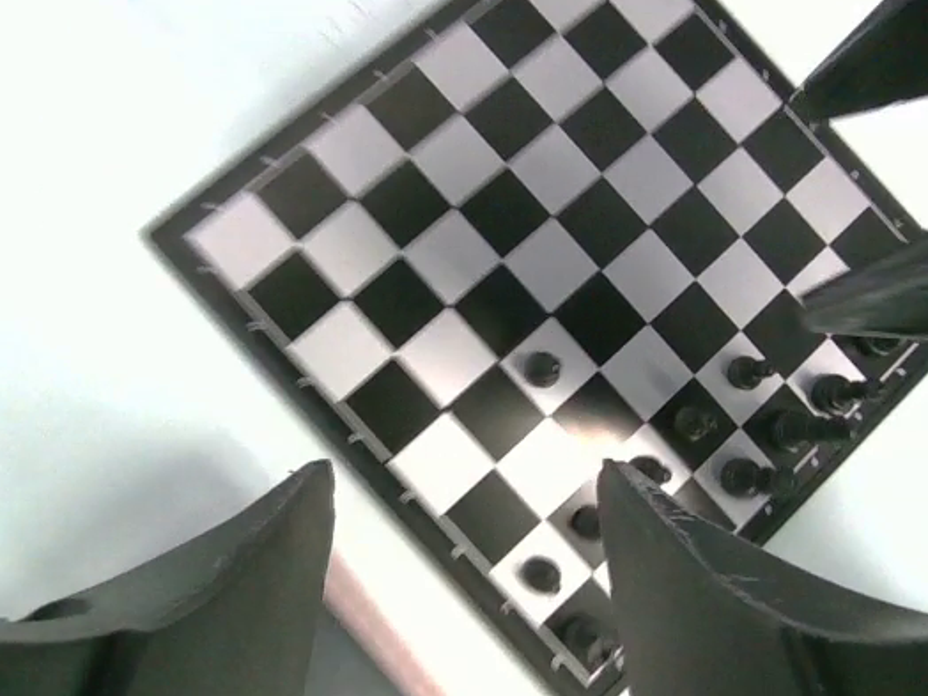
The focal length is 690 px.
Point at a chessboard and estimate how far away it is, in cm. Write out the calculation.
Position in the image: (521, 262)
Endpoints: (375, 56), (786, 516)
Span in the image = √((786 - 375)² + (516 - 56)²) = 617 px
Real span ≈ 27.5 cm
Distance from the camera = focal length · real span / span in the image = 690 · 27.5 / 617 = 30.8 cm
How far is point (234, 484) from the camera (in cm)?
29.4
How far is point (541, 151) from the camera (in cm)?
31.0
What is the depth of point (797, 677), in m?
0.072
